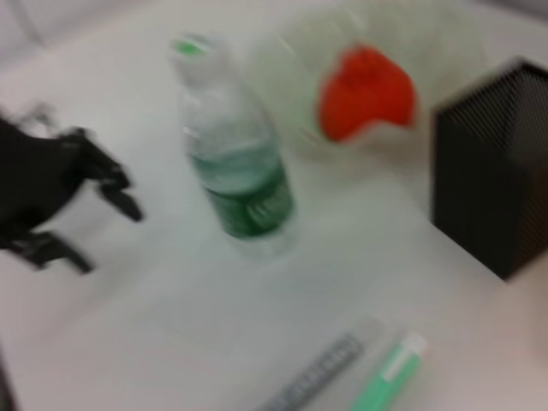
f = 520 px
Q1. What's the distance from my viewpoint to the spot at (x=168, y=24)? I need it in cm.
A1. Approximately 80.1 centimetres.

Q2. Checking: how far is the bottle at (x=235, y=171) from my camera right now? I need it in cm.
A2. Approximately 33.7 centimetres.

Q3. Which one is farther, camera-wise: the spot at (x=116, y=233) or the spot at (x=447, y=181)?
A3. The spot at (x=116, y=233).

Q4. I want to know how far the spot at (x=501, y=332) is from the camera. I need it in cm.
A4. Approximately 32.6 centimetres.

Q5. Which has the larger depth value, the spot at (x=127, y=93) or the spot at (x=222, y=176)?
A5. The spot at (x=127, y=93).

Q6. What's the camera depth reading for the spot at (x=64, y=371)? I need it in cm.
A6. Approximately 38.4 centimetres.

